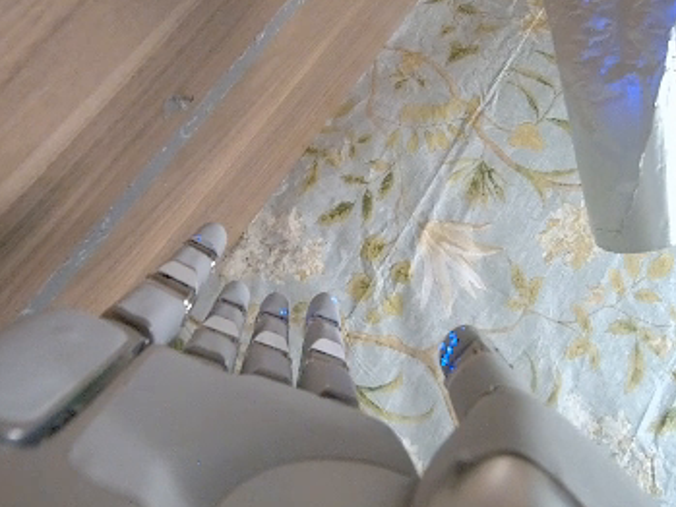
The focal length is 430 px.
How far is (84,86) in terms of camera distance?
19.2 cm

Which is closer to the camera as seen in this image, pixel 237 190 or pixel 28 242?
pixel 28 242

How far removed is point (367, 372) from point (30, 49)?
42.0 centimetres

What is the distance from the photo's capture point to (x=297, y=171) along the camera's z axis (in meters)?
0.573

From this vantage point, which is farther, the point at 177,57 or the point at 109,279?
the point at 109,279

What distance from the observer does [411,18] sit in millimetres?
689

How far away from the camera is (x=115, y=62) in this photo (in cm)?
20.2

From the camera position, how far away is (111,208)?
0.854 ft

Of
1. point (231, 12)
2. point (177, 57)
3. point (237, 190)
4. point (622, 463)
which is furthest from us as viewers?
point (622, 463)

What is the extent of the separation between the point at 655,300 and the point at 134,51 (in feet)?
1.910

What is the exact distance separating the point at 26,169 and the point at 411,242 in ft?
1.375

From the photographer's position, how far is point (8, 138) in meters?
0.170

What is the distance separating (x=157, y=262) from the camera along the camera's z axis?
0.365 m

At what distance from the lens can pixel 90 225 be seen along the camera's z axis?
25.0 cm

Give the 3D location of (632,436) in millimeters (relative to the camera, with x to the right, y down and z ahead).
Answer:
(323, 188, 497)

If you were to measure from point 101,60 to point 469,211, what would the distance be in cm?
44.5

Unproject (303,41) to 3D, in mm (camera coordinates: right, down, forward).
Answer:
(-33, -173, 388)
